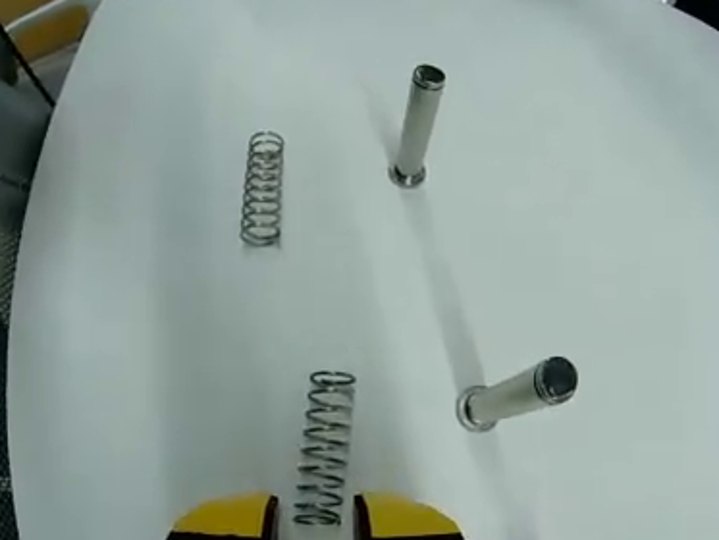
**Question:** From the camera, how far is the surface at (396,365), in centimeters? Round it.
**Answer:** 14 cm.

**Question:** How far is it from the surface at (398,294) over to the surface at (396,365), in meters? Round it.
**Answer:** 0.03 m.

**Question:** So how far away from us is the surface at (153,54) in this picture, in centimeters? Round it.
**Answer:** 22 cm.

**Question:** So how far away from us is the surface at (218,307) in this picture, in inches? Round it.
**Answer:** 6 in.

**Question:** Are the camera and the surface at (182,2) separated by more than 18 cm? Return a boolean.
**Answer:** True

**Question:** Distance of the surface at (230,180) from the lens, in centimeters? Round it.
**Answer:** 17 cm.

